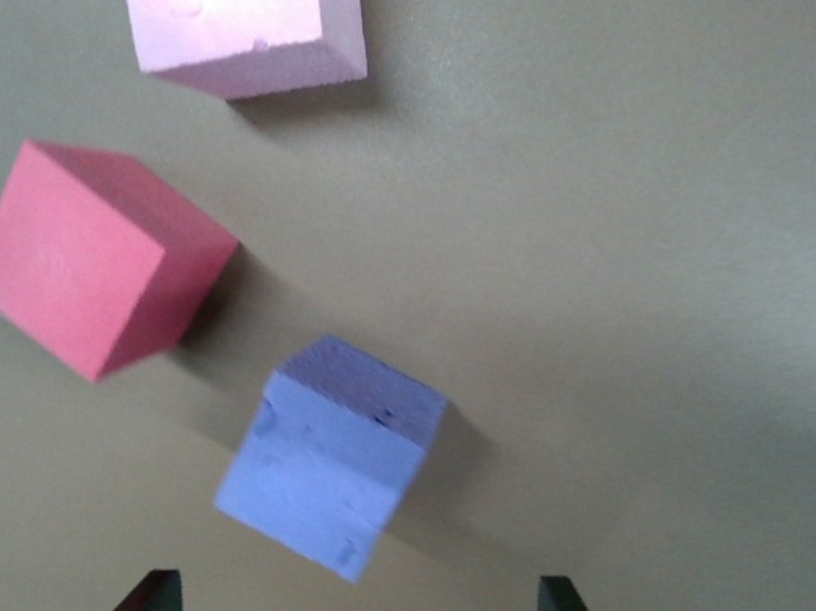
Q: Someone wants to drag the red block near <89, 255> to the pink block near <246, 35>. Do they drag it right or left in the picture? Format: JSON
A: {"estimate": "right"}
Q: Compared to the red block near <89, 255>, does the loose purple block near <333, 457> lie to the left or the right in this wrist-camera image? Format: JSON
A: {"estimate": "right"}
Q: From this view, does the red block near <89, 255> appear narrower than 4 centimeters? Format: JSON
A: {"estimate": false}
